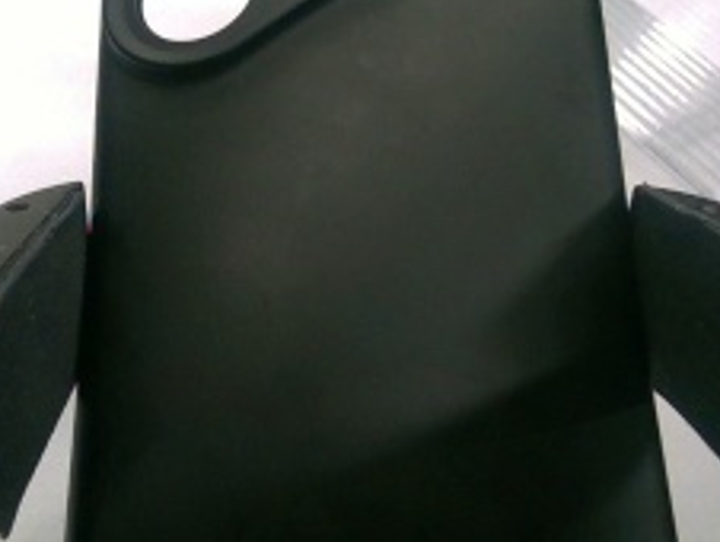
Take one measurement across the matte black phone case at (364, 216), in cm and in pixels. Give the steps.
Physical span ≈ 7.3 cm
Edge pixels: (93, 216), (626, 216)
Span in pixels = 626 - 93 = 533 px
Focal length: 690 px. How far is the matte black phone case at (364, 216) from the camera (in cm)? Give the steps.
Distance from the camera = focal length · physical span / span in pixels = 690 · 7.3 / 533 = 9.5 cm
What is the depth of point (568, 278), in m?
0.089
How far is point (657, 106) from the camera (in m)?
0.302
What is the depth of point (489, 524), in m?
0.083
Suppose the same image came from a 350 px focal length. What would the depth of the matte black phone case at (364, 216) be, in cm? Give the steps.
Distance from the camera = focal length · physical span / span in pixels = 350 · 7.3 / 533 = 4.8 cm
